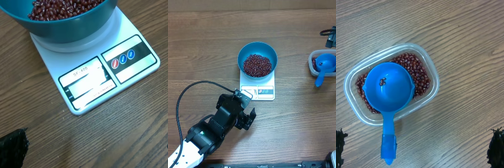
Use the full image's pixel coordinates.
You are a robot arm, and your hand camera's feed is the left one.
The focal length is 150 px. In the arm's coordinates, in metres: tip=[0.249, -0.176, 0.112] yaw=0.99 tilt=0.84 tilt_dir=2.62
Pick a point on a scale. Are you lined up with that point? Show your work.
Scale: pixel (91, 84)
Spot straight below the gripper: (105, 141)
Gap right in the picture ≈ -0.019 m
Gap up in the picture ≈ 0.077 m
Picture right, in the arm's axes = (cos(yaw), sin(yaw)) = (cos(0.99), sin(0.99)) = (0.549, 0.836)
Picture up, in the arm's axes = (-sin(yaw), cos(yaw)) = (-0.836, 0.549)
Move = gap right × picture right + gap up × picture up = -0.019 × (0.549, 0.836) + 0.077 × (-0.836, 0.549) = (-0.075, 0.026) m
Target = tip + move = (0.249, -0.176) + (-0.075, 0.026) = (0.174, -0.150) m
Length of the move = √((-0.075)² + 0.026²) = 0.079 m
Lined up (within 0.02 m)? 0.079 ≥ 0.02, so no
